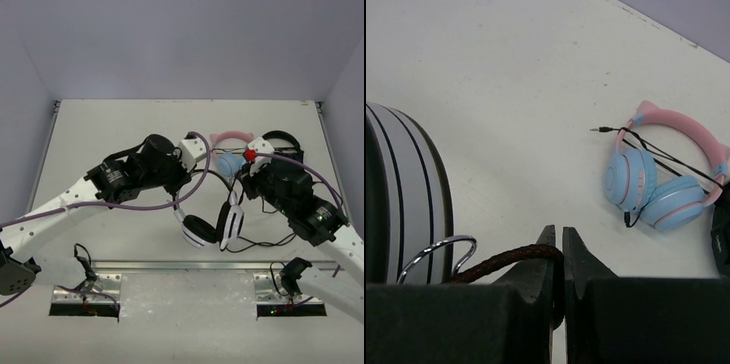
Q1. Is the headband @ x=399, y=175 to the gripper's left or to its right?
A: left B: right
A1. A: left

